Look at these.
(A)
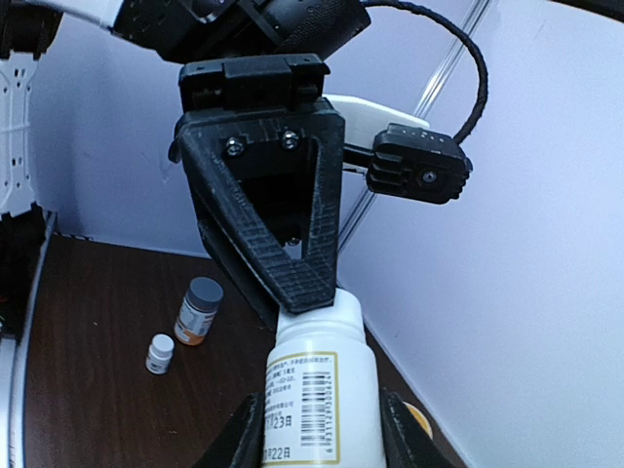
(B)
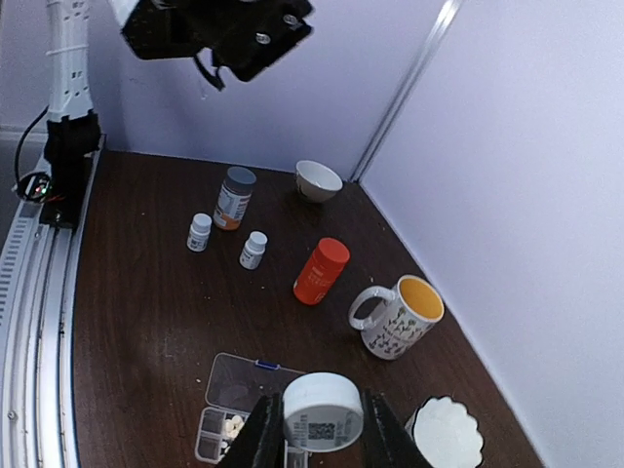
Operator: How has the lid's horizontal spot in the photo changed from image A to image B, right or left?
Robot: right
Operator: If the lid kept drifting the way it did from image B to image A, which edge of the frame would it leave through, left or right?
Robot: left
